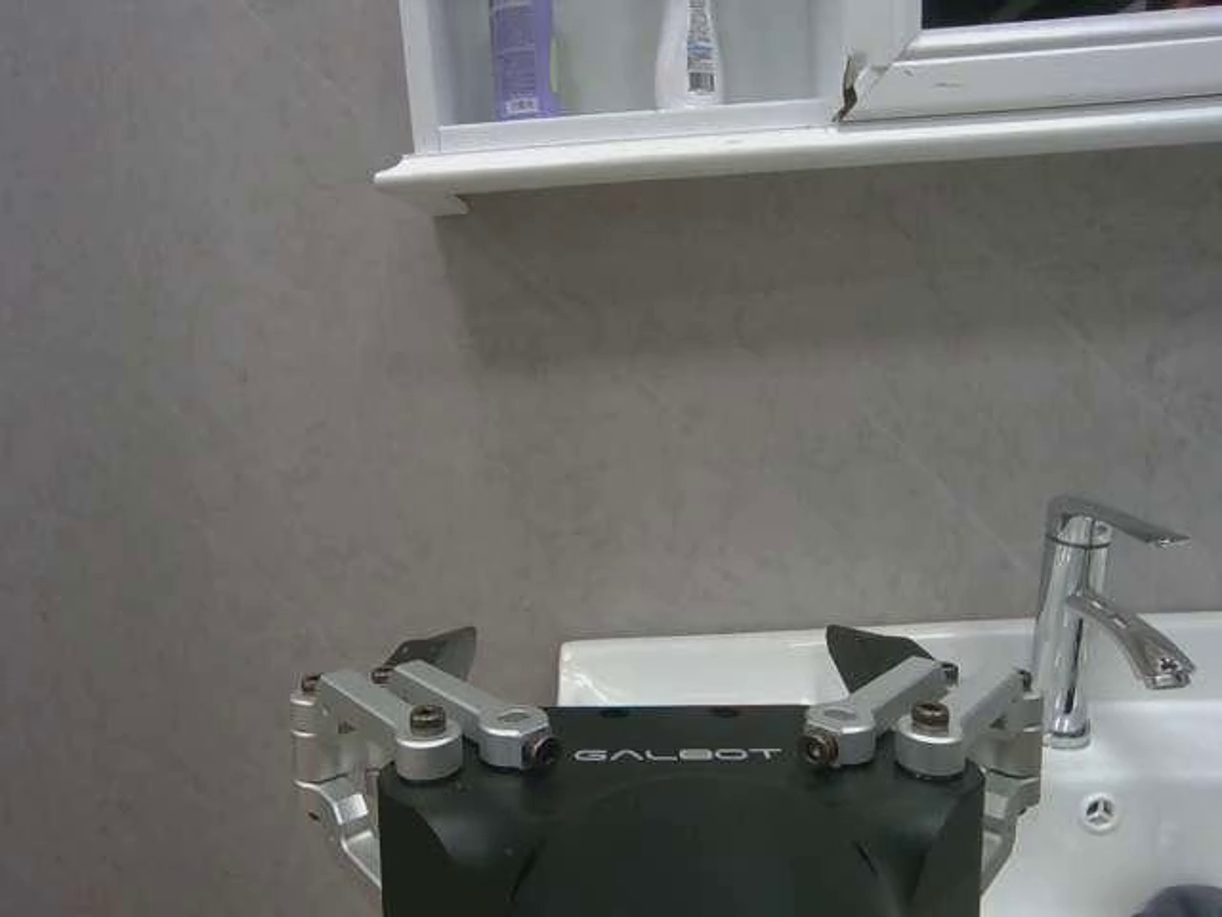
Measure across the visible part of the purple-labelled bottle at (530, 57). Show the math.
Real size ≈ 4.1 cm
Opposite edges: (494, 61), (553, 56)
Apparent size = sqrt((553 - 494)^2 + (61 - 56)^2) = 59 px
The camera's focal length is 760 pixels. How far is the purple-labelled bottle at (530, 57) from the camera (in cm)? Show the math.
Distance from the camera = focal length * real size / apparent size = 760 * 4.1 / 59 = 52.8 cm
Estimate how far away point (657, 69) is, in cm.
51.7
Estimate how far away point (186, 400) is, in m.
0.638
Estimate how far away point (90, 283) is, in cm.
62.2
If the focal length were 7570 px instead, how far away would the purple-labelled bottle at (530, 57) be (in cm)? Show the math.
Distance from the camera = focal length * real size / apparent size = 7570 * 4.1 / 59 = 526.1 cm
